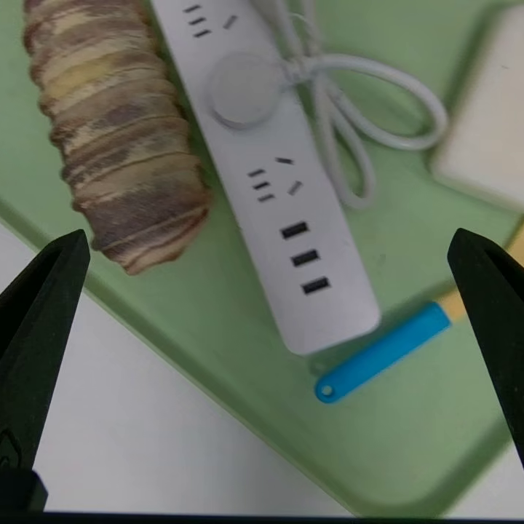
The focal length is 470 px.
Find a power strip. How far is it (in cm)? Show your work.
Location: (266, 159)
Endpoints: (221, 181), (315, 144)
Size in the image = sqrt((315 - 221)^2 + (181 - 144)^2) = 101 px
True size: about 4.7 cm
Distance from the camera = focal length * true size / size in the image = 470 * 4.7 / 101 = 21.9 cm
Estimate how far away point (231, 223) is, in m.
0.258
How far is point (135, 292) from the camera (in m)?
0.265
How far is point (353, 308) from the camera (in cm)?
22.3
